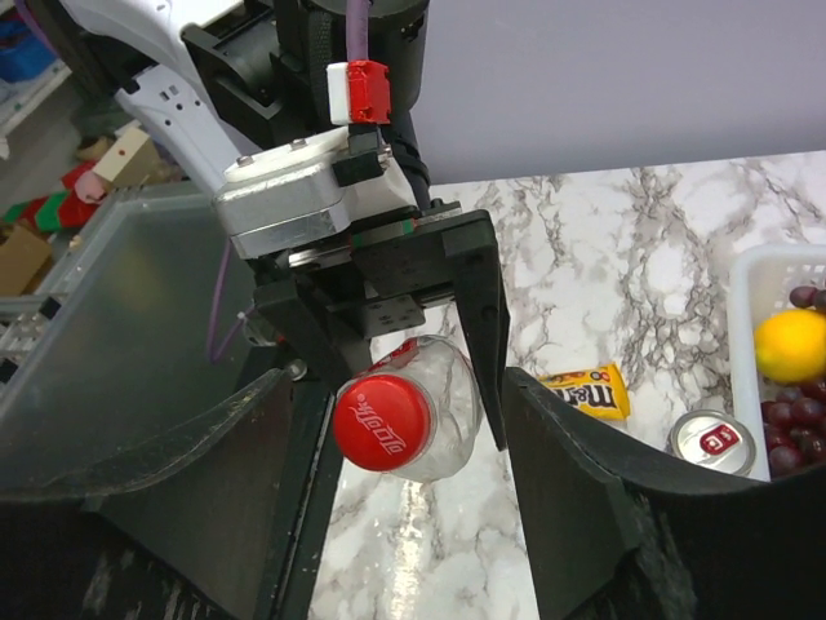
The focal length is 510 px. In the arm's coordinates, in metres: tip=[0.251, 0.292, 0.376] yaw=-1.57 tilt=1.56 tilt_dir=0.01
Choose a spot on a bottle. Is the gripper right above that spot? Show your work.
Bottle: at (408, 416)
Going straight down, the gripper lands at: (402, 394)
Gap right in the image: about 0.001 m
Gap up in the image: about -0.006 m
Image right, in the arm's axes = (cos(yaw), sin(yaw)) = (cos(-1.57), sin(-1.57)) = (0.001, -1.000)
Image up, in the arm's axes = (-sin(yaw), cos(yaw)) = (1.000, 0.001)
Move = gap right * image right + gap up * image up = 0.001 * (0.001, -1.000) + (-0.006) * (1.000, 0.001) = (-0.006, -0.001) m
Goal = tip + move = (0.251, 0.292) + (-0.006, -0.001) = (0.245, 0.291) m
Length of the move = sqrt((-0.006)^2 + (-0.001)^2) = 0.006 m
Lined up (within 0.02 m)? 0.006 < 0.02, so yes
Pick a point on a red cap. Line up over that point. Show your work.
Red cap: at (382, 412)
Going straight down, the gripper lands at: (402, 394)
Gap right in the image: about -0.007 m
Gap up in the image: about -0.005 m
Image right, in the arm's axes = (cos(yaw), sin(yaw)) = (cos(-1.57), sin(-1.57)) = (0.001, -1.000)
Image up, in the arm's axes = (-sin(yaw), cos(yaw)) = (1.000, 0.001)
Move = gap right * image right + gap up * image up = -0.007 * (0.001, -1.000) + (-0.005) * (1.000, 0.001) = (-0.005, 0.007) m
Goal = tip + move = (0.251, 0.292) + (-0.005, 0.007) = (0.246, 0.299) m
Length of the move = sqrt((-0.005)^2 + 0.007^2) = 0.009 m
Lined up already (within 0.02 m)? 0.009 < 0.02, so yes
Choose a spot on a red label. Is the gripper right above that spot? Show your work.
Red label: at (720, 438)
Going straight down, the gripper lands at: (402, 394)
Gap right in the image: about 0.173 m
Gap up in the image: about 0.069 m (measured in the arm's xy plane; from this camera angle, the point appears below the landing spot)
Image right, in the arm's axes = (cos(yaw), sin(yaw)) = (cos(-1.57), sin(-1.57)) = (0.001, -1.000)
Image up, in the arm's axes = (-sin(yaw), cos(yaw)) = (1.000, 0.001)
Move = gap right * image right + gap up * image up = 0.173 * (0.001, -1.000) + 0.069 * (1.000, 0.001) = (0.069, -0.173) m
Goal = tip + move = (0.251, 0.292) + (0.069, -0.173) = (0.320, 0.119) m
Length of the move = sqrt(0.069^2 + (-0.173)^2) = 0.186 m
Lined up (within 0.02 m)? 0.186 >= 0.02, so no
